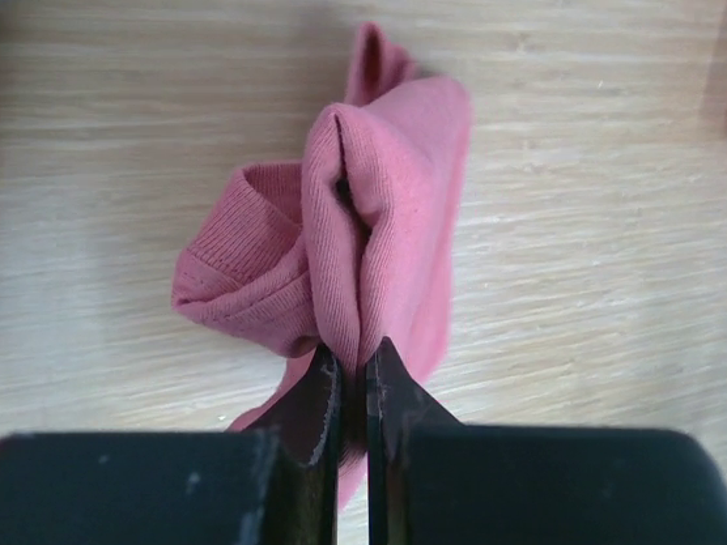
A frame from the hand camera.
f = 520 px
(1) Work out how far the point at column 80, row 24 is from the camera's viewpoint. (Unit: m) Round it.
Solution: The point at column 80, row 24 sits about 0.25 m away.
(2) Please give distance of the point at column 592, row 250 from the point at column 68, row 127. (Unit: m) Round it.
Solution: I'd say 0.37 m.
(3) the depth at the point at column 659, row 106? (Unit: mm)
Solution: 378 mm from the camera.
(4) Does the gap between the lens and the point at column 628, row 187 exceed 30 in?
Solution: no
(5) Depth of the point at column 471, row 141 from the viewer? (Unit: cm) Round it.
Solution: It's 34 cm away.
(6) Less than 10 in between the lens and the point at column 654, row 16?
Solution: no
